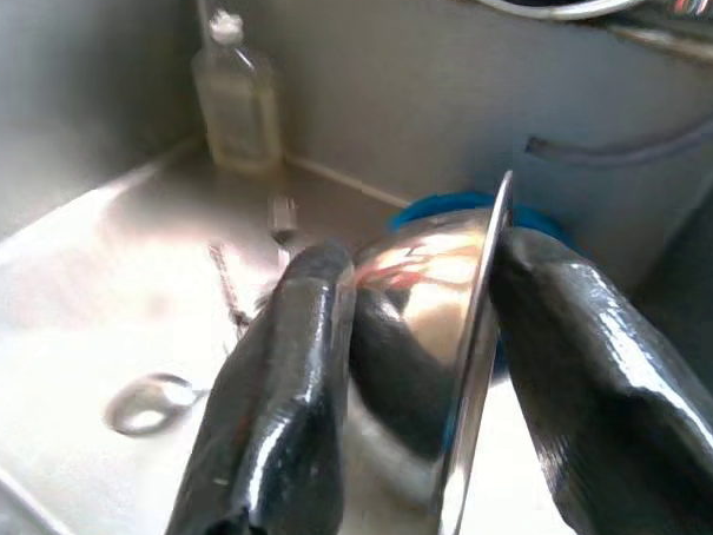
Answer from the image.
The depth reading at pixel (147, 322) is 385 millimeters.
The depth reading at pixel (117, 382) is 345 millimeters.
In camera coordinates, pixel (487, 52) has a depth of 373 millimeters.
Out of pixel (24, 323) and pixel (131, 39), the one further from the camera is pixel (131, 39).
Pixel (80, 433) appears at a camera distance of 320 millimeters.
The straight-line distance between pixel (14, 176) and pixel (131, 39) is 161 millimeters.
